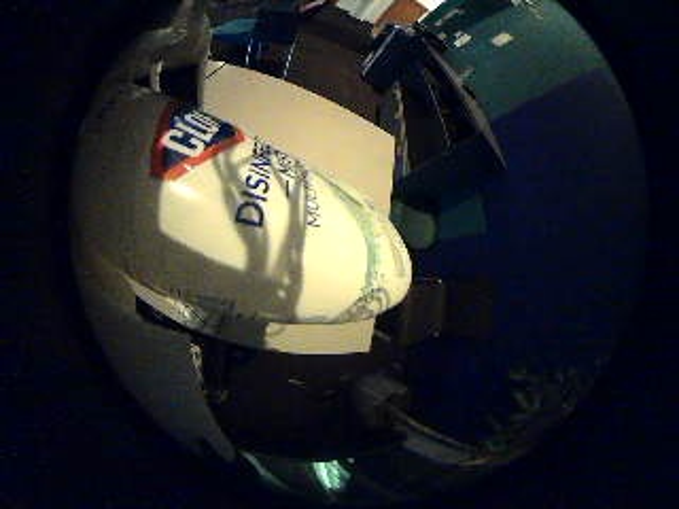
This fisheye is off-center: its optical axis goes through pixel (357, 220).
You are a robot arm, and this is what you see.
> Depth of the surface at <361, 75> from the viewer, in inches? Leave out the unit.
86.9
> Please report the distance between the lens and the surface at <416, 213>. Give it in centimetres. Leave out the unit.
131.4
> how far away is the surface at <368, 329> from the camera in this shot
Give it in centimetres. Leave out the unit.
40.2
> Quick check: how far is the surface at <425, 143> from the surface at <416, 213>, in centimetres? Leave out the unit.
72.2
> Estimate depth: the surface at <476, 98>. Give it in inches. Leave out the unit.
46.6
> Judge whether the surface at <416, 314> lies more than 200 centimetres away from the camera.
No.
